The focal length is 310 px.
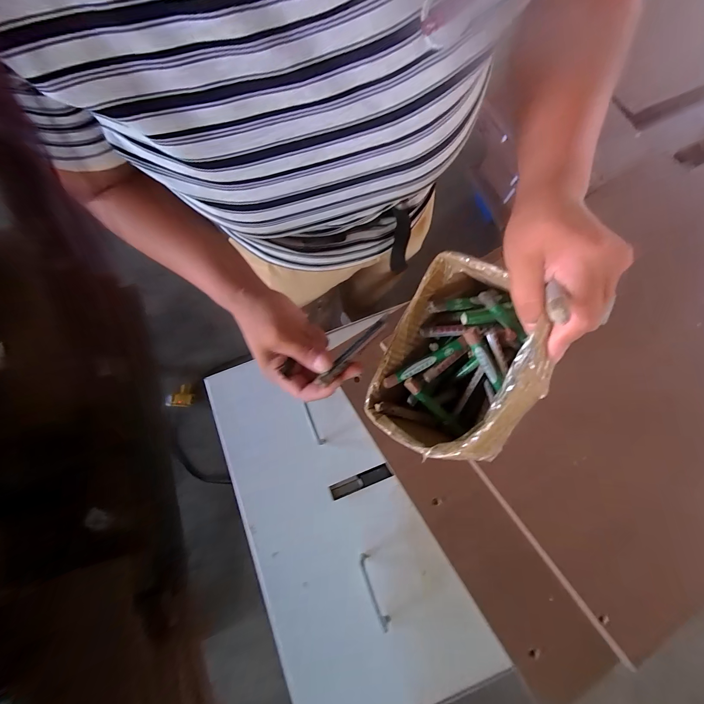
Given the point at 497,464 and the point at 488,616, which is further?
the point at 497,464

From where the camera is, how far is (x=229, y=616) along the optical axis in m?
0.943

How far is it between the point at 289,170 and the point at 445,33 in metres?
0.122

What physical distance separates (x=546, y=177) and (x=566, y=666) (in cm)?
60.1

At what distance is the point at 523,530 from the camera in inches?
17.48

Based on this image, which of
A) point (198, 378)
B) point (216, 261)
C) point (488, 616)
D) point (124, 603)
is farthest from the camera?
point (198, 378)

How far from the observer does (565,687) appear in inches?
15.92

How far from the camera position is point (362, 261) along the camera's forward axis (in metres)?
0.458

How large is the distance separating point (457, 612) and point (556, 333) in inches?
21.37

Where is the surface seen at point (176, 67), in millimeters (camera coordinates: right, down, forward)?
(-99, -161, 172)

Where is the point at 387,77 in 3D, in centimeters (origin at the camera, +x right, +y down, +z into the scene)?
(2.2, -17.0, 18.9)

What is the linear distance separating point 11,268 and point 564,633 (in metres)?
1.391

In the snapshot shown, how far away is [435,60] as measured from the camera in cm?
18.5

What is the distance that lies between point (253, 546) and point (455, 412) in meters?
0.374

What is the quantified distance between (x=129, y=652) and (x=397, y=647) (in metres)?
0.493

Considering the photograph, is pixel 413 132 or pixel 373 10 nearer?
pixel 373 10

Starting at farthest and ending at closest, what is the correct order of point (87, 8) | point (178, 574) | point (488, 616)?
point (178, 574)
point (488, 616)
point (87, 8)

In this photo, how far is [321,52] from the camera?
0.575ft

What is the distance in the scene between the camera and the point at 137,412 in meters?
0.946

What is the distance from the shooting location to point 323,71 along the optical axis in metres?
0.181

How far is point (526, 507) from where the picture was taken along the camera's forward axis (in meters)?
0.516

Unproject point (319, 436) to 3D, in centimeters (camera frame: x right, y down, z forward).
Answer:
(-5.1, 13.5, 48.9)

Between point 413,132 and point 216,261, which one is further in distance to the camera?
point 216,261
